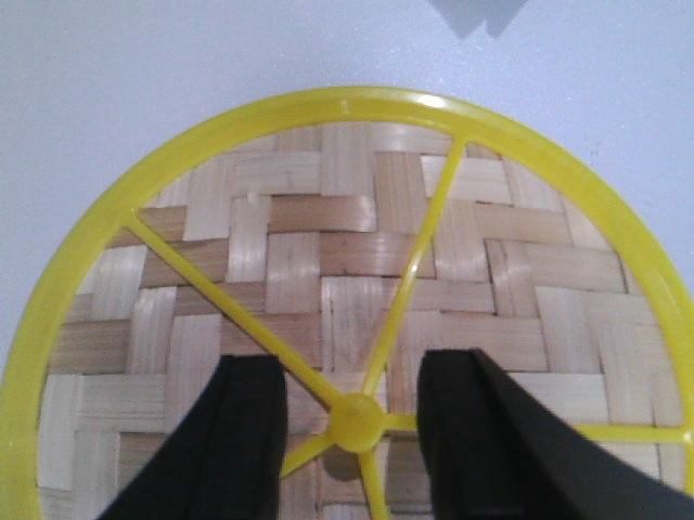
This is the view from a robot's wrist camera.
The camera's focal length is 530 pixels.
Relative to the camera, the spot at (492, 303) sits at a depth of 160 millimeters.
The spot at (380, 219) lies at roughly 167 millimeters from the camera.
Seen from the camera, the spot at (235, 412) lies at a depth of 92 millimeters.
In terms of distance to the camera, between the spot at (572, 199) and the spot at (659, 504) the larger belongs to the spot at (572, 199).
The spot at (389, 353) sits 150 millimeters from the camera.
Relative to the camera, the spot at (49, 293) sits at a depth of 163 millimeters.
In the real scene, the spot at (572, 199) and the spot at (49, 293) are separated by 169 millimeters, point to point.
